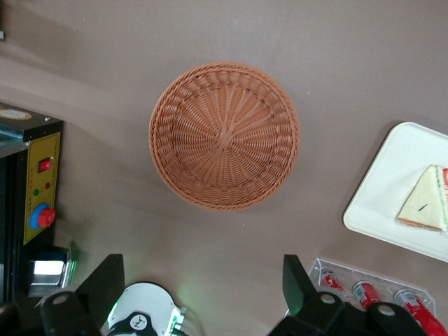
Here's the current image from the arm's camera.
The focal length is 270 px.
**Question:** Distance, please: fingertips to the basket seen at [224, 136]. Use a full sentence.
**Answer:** From the end effector fingertips to the basket seen at [224, 136] it is 422 millimeters.

